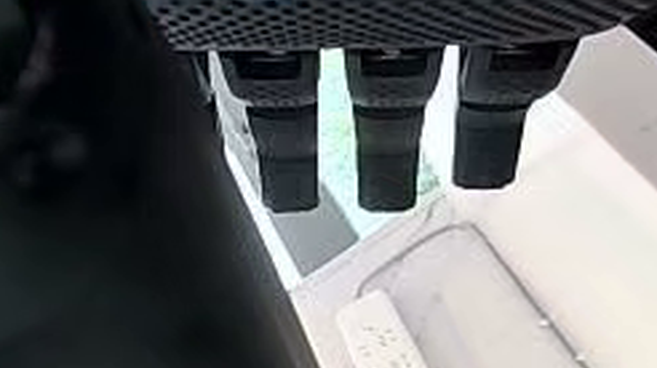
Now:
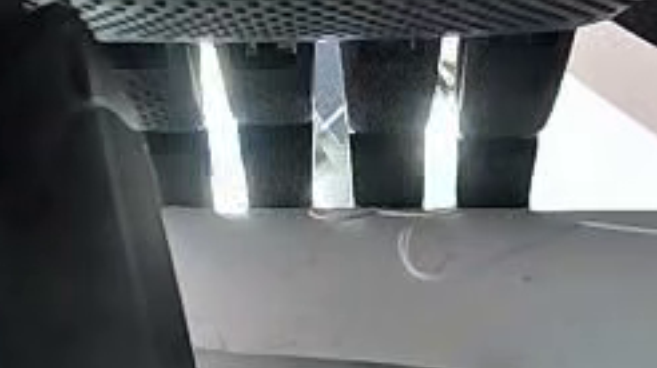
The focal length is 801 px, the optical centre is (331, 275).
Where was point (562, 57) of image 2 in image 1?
on the gripper
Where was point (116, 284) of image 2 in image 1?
on the gripper
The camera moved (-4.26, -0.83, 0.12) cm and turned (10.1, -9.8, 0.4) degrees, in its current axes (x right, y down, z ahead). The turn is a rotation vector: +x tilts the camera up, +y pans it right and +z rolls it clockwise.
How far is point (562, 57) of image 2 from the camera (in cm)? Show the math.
Match in image 1: it moves with the camera, so can't triangulate
Estimated depth ~ 11.5 cm
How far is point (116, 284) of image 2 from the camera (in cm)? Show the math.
Match in image 1: it moves with the camera, so can't triangulate
Estimated depth ~ 5.7 cm
